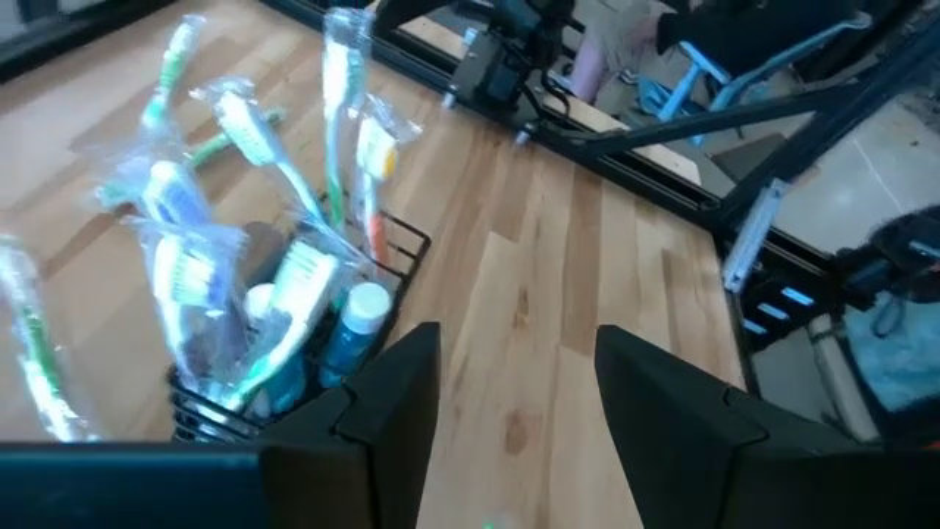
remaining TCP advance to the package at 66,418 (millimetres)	113
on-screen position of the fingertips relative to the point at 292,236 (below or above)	below
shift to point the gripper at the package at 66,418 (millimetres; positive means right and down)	-229, 106
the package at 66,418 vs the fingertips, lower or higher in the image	lower
